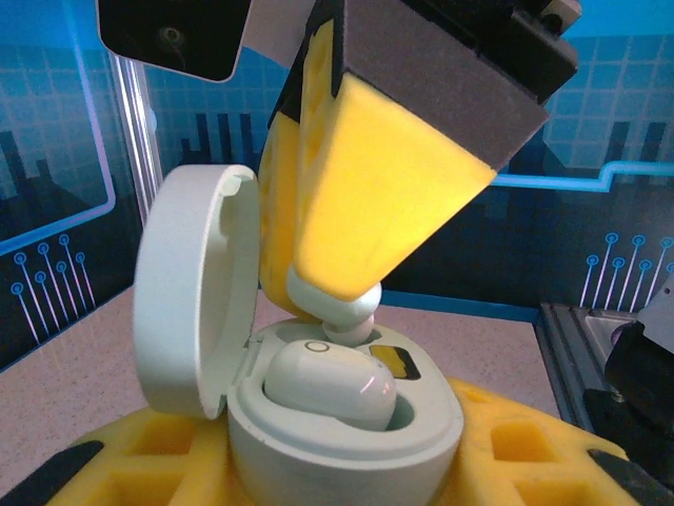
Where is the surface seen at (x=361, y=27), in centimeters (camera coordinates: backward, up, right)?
(-7.6, 4.2, 0.5)

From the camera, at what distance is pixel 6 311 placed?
568 millimetres

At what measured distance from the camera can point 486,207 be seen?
0.65 m

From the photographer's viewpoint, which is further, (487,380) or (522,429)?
(487,380)

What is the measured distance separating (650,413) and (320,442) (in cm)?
40.4

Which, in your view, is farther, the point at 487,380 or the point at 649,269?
the point at 649,269

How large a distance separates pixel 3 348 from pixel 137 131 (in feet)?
1.32

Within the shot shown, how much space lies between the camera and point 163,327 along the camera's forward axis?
5.0 cm

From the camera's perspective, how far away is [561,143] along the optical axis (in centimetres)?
58.8

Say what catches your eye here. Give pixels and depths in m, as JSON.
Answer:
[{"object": "open pale mint charging case", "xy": [349, 447], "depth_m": 0.051}]

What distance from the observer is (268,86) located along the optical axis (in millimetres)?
668

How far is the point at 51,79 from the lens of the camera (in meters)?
0.59

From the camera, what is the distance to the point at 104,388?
51.2 centimetres

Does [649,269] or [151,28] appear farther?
[649,269]

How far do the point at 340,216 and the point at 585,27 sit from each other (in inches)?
24.73

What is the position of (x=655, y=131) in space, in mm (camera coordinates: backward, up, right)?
(-553, 165, 435)

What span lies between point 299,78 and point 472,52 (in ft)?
0.19

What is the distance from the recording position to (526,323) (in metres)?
0.63
